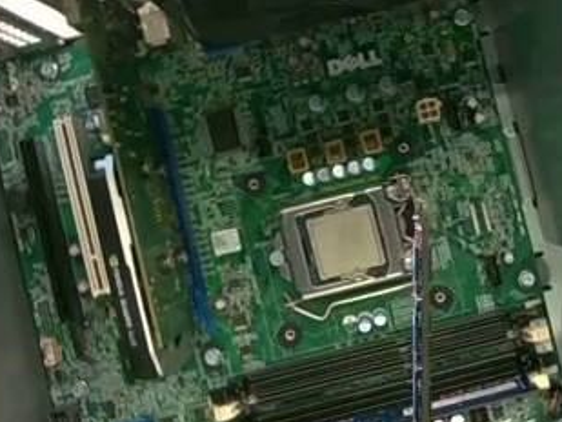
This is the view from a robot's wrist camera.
### 40 cm — is pixel (122, 177) closer than that to the camera?
A) No
B) Yes
B

### 10 cm — is pixel (497, 297) closer than that to the camera?
A) No
B) Yes
A

### 60 cm — is pixel (553, 95) closer than that to the camera?
A) Yes
B) No
A

### 20 cm — is pixel (433, 153) closer than that to the camera?
A) No
B) Yes
A

### 19 cm — is pixel (533, 390) closer than that to the camera?
A) No
B) Yes
A

### 49 cm — is pixel (17, 48) closer than that to the camera?
A) Yes
B) No
A

